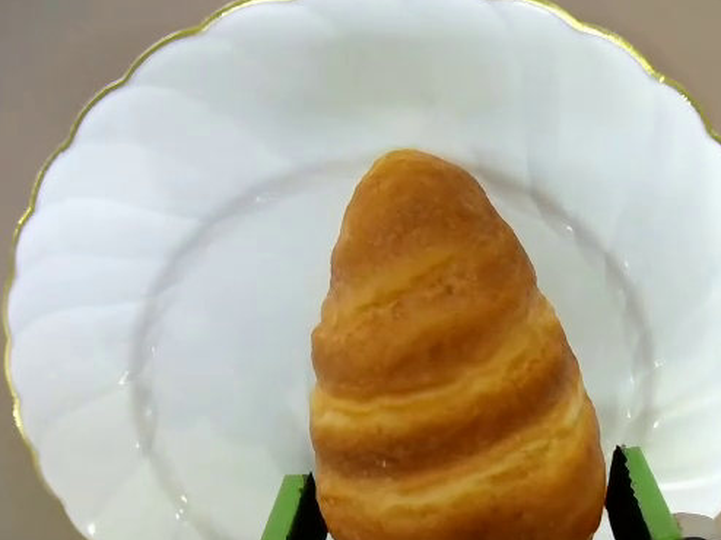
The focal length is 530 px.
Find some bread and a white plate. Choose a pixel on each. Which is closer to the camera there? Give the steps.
Bread: at (450, 394), depth ≈ 9.9 cm
White plate: at (129, 339), depth ≈ 12.1 cm
Comparison: 9.9 < 12.1
Closer: bread
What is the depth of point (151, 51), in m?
0.088
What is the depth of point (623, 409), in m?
0.138
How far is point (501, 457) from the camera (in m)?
0.100
